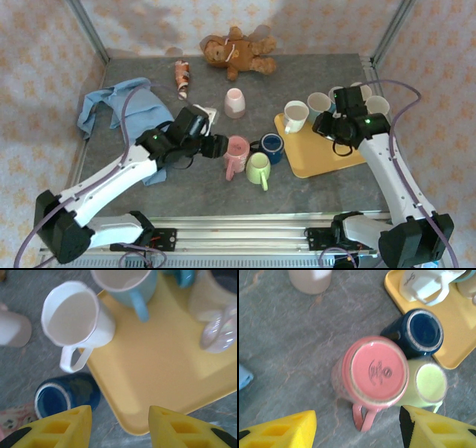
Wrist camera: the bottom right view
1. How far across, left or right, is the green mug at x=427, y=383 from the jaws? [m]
right: 0.097 m
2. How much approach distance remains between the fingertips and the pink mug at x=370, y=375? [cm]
7.3 cm
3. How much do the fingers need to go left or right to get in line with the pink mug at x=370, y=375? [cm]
right: 1.5 cm
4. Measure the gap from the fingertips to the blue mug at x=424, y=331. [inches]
8.0 in
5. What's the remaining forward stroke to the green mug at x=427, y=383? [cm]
9.8 cm
